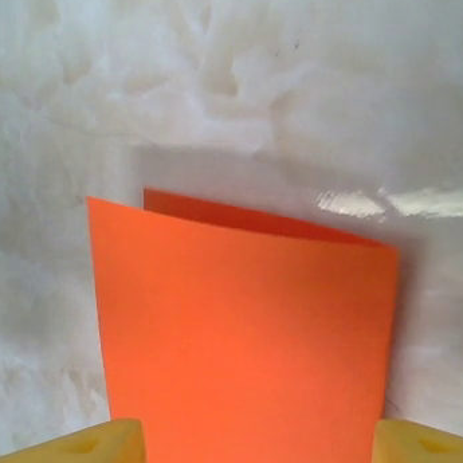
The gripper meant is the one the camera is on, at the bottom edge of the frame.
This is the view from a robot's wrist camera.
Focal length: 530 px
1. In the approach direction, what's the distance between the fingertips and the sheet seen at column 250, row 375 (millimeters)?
~39 mm
